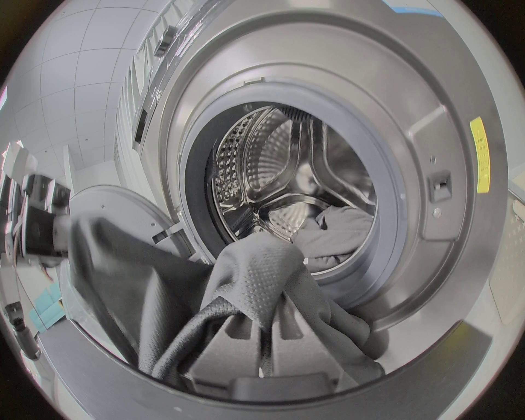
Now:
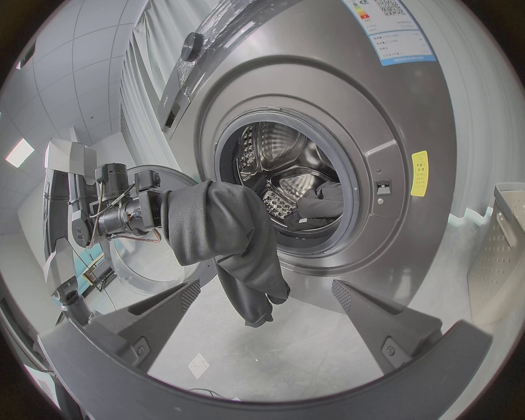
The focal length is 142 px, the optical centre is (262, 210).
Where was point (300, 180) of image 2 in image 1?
[292, 212]
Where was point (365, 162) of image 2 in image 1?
[410, 147]
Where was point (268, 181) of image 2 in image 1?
[255, 215]
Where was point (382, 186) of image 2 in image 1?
[438, 186]
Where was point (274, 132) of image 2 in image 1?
[262, 154]
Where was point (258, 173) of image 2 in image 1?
[243, 205]
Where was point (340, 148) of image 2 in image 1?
[370, 124]
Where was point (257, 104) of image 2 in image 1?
[232, 85]
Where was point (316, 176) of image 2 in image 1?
[311, 205]
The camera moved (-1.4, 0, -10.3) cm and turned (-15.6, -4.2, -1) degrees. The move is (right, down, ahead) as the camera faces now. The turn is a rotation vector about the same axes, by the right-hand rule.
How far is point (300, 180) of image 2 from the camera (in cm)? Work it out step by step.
Match in image 1: (292, 212)
Lens distortion: small
Corrected for the turn = (292, 212) rotated by (15.6, 4.2, 1) degrees = (305, 173)
Parallax in y = 173 - 180 = -7 px, too small to triangulate
Depth ≈ 54.7 cm
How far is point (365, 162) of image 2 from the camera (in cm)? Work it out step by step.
Match in image 1: (410, 147)
Lens distortion: too large to triangulate
Depth ≈ 14.8 cm
